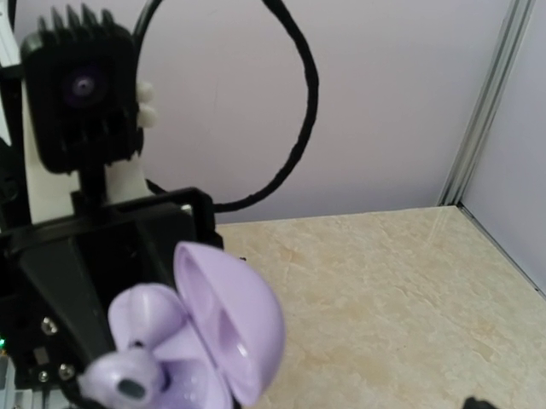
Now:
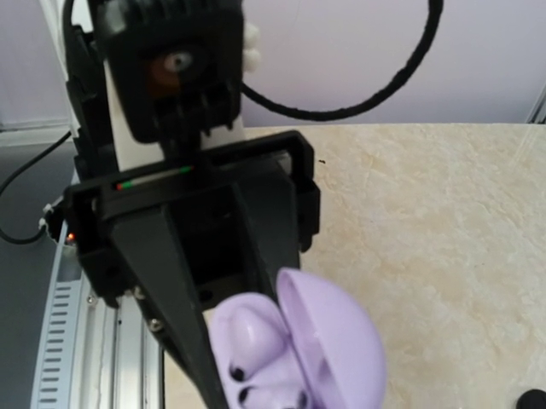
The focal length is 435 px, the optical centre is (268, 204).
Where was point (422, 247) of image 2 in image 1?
[345, 336]
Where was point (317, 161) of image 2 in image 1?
[238, 258]
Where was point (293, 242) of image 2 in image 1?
moved
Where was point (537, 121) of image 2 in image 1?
[446, 203]
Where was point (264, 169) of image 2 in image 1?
moved
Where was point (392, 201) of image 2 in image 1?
[312, 293]
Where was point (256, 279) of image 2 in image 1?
moved
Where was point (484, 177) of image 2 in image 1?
[399, 262]
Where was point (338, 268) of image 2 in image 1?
hidden
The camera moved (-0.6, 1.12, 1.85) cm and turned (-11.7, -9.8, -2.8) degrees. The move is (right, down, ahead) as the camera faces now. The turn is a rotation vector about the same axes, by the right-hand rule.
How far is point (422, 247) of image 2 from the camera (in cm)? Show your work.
In image 1: (345, 336)
Lens distortion: small
Corrected for the turn = (345, 336) rotated by (11.7, 9.8, 2.8) degrees = (416, 252)
Parallax in x = 416 - 422 = -6 px, too small to triangulate
Depth by eye: about 53.6 cm
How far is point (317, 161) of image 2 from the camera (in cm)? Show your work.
In image 1: (238, 258)
Lens distortion: small
Corrected for the turn = (238, 258) rotated by (11.7, 9.8, 2.8) degrees = (312, 169)
Parallax in y = 169 - 161 = 8 px, too small to triangulate
Depth by eye: about 63.5 cm
